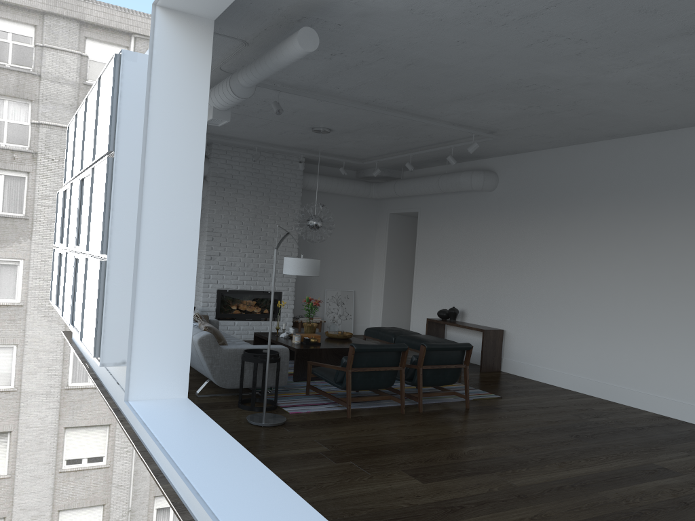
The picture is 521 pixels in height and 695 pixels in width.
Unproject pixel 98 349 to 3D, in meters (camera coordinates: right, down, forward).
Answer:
(-1.85, 0.66, 4.49)

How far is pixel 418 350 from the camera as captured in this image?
27.0ft

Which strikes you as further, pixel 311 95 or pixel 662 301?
pixel 662 301

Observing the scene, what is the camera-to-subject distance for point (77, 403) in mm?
14818

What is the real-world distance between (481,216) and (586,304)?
2.38 metres

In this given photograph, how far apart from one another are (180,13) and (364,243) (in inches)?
339

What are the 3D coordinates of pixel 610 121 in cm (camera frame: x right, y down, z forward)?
(291, -154, 666)

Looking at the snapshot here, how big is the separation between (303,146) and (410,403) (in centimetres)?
482

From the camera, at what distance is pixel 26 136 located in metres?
14.1

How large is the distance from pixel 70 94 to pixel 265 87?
414 inches

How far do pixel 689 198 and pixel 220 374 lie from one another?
5.37 meters

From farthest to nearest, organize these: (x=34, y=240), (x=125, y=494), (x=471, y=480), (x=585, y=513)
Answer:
(x=125, y=494) → (x=34, y=240) → (x=471, y=480) → (x=585, y=513)

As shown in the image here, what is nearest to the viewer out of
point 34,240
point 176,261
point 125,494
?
point 176,261

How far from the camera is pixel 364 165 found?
1106cm

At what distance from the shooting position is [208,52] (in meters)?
3.61

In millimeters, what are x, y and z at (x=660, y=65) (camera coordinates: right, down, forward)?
(2513, -1565, 4829)

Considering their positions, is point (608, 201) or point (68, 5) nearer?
point (608, 201)

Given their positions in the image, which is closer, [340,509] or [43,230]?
[340,509]

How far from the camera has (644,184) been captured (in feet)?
23.3

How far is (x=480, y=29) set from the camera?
4.36 meters

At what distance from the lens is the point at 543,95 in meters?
5.89

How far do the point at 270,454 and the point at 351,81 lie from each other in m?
3.52

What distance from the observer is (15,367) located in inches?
556
